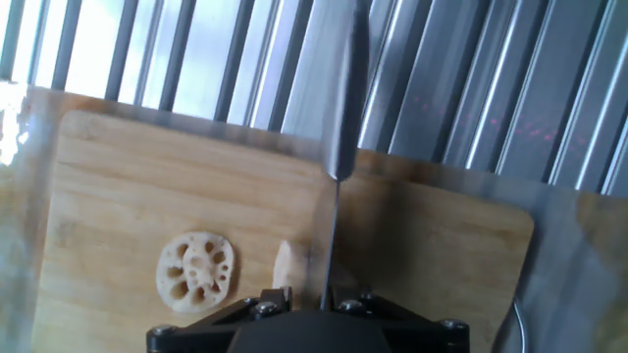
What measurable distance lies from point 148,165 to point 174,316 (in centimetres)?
11.1

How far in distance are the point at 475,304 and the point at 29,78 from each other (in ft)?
1.187

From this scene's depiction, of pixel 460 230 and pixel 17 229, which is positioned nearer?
pixel 460 230

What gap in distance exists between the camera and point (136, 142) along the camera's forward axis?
31.0cm

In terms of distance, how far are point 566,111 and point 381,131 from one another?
0.432ft

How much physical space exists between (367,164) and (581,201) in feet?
0.514

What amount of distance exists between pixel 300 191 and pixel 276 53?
101 mm

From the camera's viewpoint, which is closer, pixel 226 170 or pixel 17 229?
pixel 226 170

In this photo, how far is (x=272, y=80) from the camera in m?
0.321

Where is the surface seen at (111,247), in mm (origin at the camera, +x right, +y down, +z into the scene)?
(-148, 54, 320)

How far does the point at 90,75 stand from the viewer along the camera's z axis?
32.4 cm

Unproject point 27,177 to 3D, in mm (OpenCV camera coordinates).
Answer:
(-216, 4, 333)

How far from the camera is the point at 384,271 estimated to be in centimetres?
31.6

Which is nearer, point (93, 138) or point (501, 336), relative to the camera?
point (93, 138)

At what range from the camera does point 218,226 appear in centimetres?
31.5

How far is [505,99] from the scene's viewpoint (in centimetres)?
31.7

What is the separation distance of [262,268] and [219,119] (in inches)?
4.45

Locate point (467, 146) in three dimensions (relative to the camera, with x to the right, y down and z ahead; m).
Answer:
(0.109, -0.019, 0.322)

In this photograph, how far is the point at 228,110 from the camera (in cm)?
32.5

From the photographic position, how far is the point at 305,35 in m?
0.317

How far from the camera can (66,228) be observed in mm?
319
